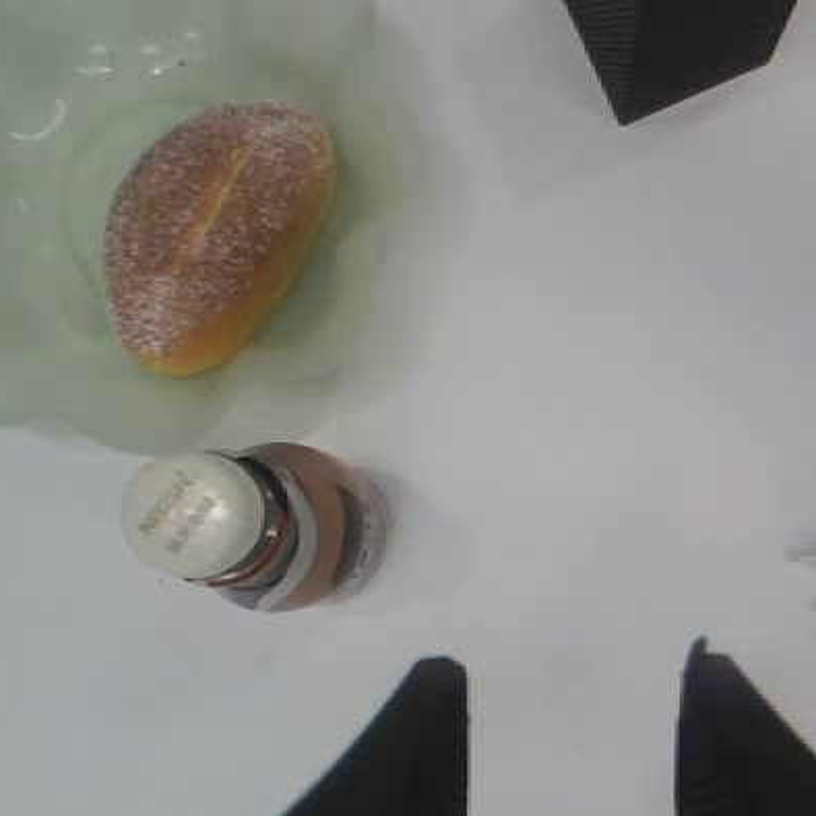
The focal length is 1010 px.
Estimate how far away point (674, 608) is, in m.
0.415
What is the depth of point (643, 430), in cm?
42.2
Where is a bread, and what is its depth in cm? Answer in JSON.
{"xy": [217, 211], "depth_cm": 36.6}
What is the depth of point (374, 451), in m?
0.421
